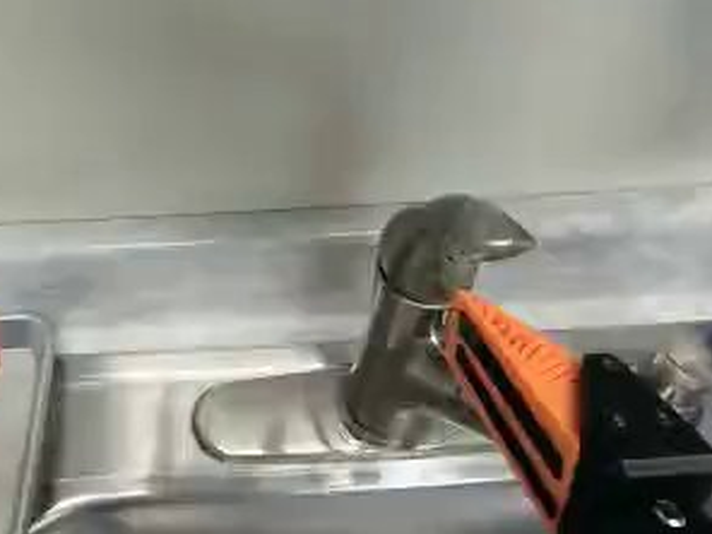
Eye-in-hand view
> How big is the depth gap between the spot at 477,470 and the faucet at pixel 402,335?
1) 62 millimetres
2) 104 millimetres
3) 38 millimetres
2
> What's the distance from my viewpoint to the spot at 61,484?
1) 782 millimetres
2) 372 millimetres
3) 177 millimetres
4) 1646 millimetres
2
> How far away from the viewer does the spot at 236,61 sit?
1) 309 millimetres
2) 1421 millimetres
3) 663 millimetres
1
